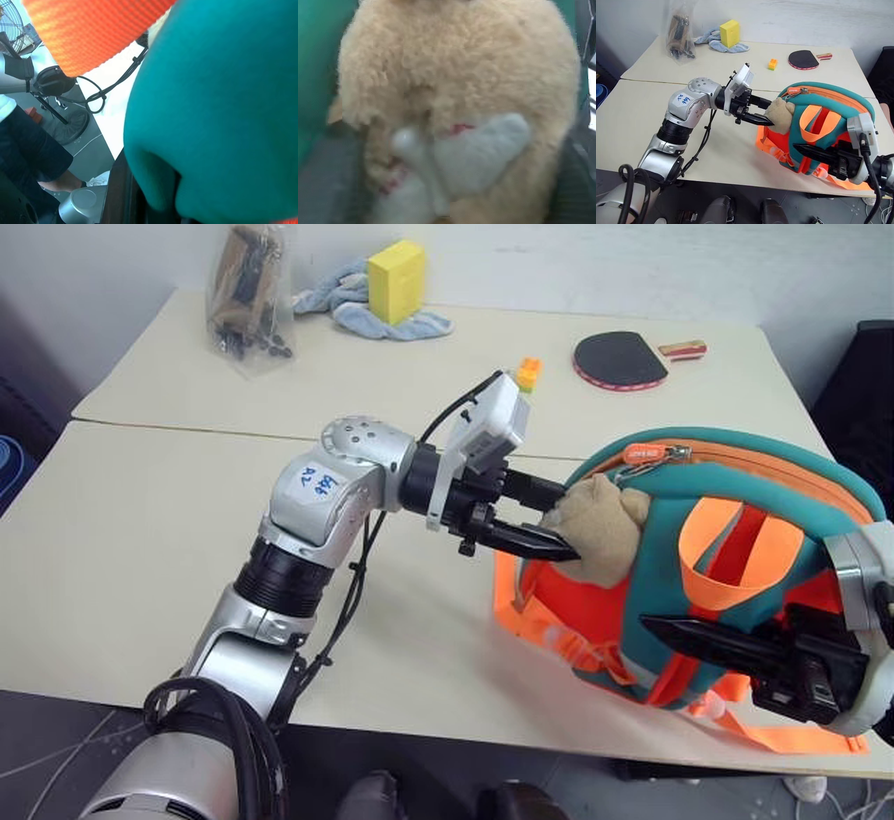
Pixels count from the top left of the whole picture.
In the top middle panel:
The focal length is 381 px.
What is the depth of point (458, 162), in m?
0.08
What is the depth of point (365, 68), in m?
0.08
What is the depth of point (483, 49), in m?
0.07
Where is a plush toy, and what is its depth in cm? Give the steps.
Location: (460, 74)
Endpoints: (338, 73), (562, 145)
Apparent size = √((562 − 338)² + (145 − 73)²) = 235 px
True size ≈ 5.0 cm
Distance from the camera = focal length × true size ÷ apparent size = 381 × 5.0 ÷ 235 = 8.1 cm
